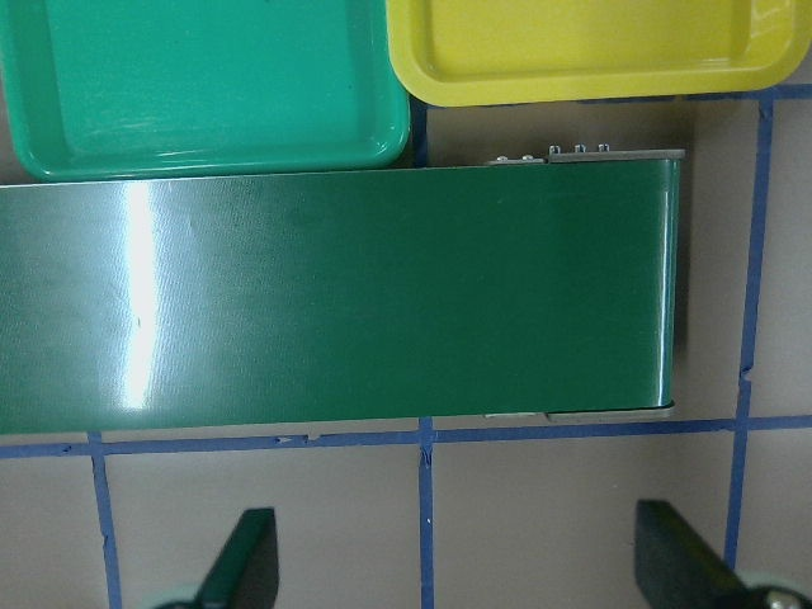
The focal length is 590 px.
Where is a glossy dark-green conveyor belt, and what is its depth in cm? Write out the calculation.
Position in the image: (407, 292)
Endpoints: (334, 173), (344, 417)
Size in pixels = sqrt((344 - 334)^2 + (417 - 173)^2) = 244 px
Real size: about 14.6 cm
Distance from the camera = focal length * real size / size in pixels = 590 * 14.6 / 244 = 35.3 cm
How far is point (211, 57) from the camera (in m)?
0.39
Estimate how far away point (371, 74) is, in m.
0.39
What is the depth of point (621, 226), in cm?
34.2
